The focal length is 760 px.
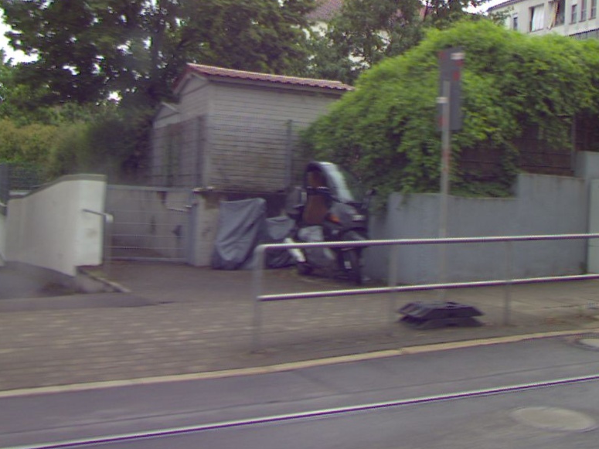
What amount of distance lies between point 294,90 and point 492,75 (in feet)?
13.5

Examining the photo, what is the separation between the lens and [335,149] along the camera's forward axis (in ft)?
43.4

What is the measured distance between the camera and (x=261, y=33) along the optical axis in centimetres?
1974

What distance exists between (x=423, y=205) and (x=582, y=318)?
2981 millimetres

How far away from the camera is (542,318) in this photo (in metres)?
8.28

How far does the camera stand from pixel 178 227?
14022mm

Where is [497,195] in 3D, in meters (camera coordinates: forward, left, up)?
(11.52, -2.90, 0.42)

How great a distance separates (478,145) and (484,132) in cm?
23

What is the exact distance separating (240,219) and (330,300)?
4.30m

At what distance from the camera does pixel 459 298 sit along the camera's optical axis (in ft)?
27.0

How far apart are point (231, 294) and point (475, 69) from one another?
17.6 feet

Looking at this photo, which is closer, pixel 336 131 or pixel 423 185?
pixel 423 185

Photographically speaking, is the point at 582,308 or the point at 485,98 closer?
the point at 582,308

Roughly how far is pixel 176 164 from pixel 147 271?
4.66 m

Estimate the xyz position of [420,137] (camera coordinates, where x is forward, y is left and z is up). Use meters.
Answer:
(11.07, -1.73, 1.22)

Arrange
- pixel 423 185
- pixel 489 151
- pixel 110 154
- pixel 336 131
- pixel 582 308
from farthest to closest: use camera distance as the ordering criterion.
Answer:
pixel 110 154
pixel 336 131
pixel 489 151
pixel 423 185
pixel 582 308

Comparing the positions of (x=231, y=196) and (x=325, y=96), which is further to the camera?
(x=325, y=96)

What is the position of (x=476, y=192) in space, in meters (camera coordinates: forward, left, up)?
(11.28, -2.54, 0.47)

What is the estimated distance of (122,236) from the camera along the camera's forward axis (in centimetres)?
1702

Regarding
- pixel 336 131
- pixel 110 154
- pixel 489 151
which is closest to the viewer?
pixel 489 151

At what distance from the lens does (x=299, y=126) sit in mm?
14059

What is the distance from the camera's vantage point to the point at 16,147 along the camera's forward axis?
47772 mm

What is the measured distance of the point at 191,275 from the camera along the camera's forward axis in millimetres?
10399
